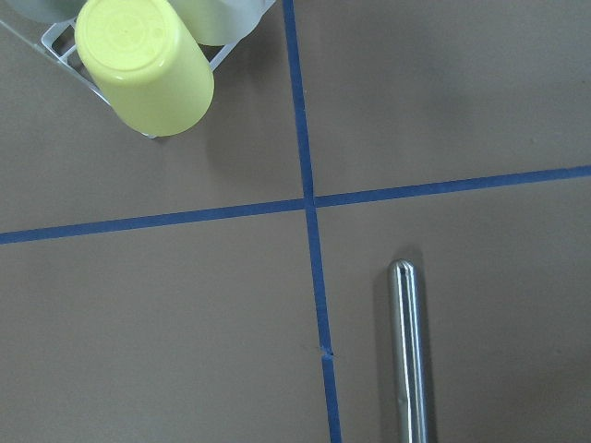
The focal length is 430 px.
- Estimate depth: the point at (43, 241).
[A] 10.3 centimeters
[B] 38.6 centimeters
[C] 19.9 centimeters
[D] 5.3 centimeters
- [B]
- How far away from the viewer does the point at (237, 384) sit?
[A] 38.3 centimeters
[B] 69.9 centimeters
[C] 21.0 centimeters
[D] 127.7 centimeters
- [A]
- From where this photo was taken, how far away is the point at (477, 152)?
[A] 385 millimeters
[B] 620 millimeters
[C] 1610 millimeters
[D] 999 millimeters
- [A]
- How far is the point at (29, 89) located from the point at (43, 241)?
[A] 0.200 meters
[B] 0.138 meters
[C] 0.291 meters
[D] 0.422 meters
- [B]
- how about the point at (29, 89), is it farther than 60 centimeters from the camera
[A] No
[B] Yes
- [A]
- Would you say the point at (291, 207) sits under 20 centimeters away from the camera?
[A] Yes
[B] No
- [B]
